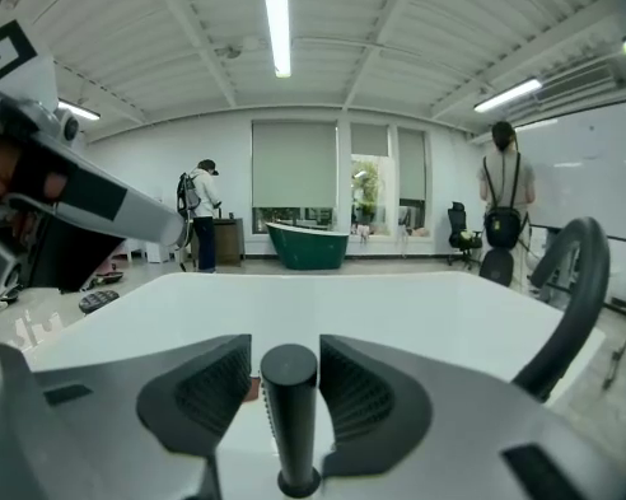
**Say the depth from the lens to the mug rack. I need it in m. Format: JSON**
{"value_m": null}

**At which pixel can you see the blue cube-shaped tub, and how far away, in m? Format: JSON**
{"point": null, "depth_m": null}

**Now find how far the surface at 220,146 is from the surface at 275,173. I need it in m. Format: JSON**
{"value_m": 1.08}

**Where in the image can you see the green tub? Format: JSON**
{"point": [311, 246]}

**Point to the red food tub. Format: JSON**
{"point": null}

